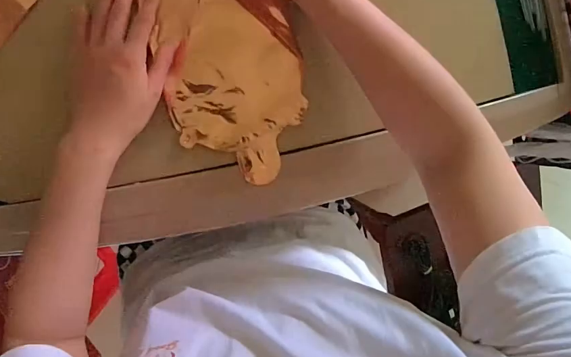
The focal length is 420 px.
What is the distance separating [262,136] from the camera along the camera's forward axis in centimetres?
38.6

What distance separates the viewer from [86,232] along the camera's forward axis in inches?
12.61

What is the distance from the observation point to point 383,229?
2.977ft

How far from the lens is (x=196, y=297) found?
0.35 meters

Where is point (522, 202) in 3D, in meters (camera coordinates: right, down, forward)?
(0.178, 0.025, 0.277)

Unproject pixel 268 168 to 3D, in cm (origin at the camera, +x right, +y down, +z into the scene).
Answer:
(-1.6, -1.0, 39.1)

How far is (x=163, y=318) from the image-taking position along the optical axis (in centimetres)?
34.1

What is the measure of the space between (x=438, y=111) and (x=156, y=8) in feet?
0.86

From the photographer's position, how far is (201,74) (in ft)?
1.21

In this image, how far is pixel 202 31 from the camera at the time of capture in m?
0.36

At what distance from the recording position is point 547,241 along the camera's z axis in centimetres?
24.6

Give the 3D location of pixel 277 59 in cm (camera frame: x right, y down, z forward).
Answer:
(-0.7, -11.1, 37.7)

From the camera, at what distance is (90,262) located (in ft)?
1.11
